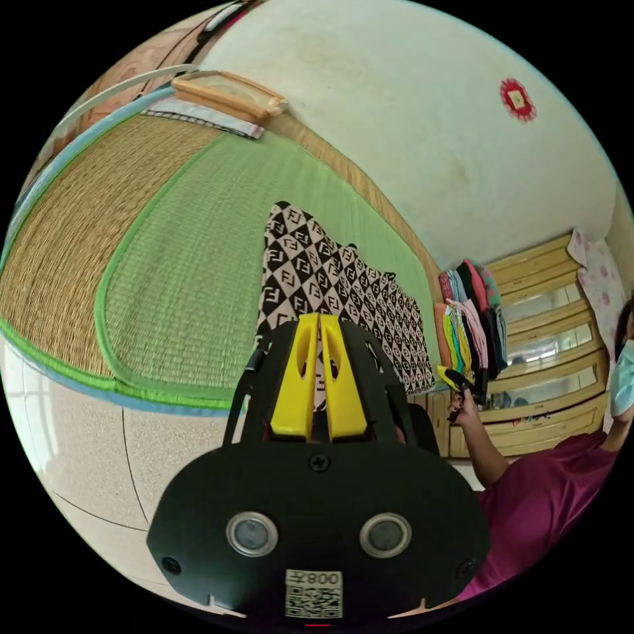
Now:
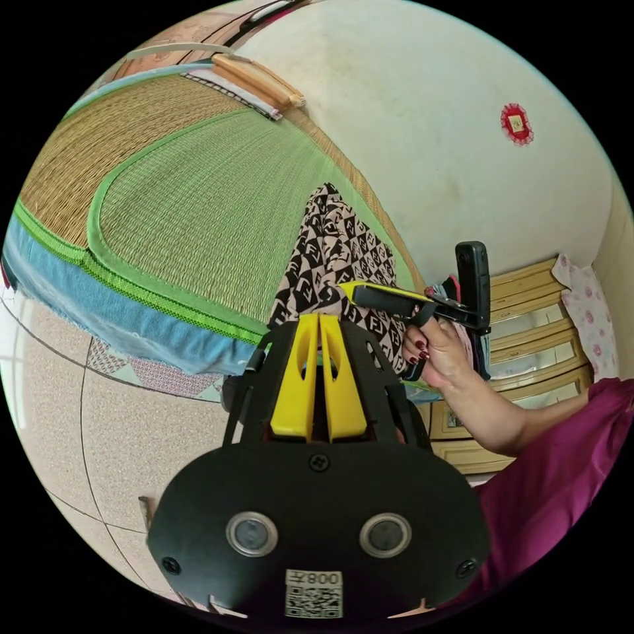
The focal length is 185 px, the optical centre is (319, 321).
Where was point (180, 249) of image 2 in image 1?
[189, 352]
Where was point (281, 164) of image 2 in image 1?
[267, 197]
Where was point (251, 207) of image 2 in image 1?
[242, 274]
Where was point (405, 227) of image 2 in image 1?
[413, 216]
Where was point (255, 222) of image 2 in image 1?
[249, 290]
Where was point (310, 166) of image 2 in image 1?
[301, 184]
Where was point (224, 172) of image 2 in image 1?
[207, 240]
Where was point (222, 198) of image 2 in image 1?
[211, 277]
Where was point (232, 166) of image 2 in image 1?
[214, 228]
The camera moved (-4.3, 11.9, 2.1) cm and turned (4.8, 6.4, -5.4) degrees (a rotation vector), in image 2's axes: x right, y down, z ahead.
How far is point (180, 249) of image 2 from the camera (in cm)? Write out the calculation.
Same point in image 1: (189, 352)
Lens distortion: too large to triangulate
Depth by eye ≈ 16.2 cm
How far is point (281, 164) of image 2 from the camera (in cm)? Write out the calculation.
Same point in image 1: (267, 197)
Lens distortion: too large to triangulate
Depth by eye ≈ 35.8 cm
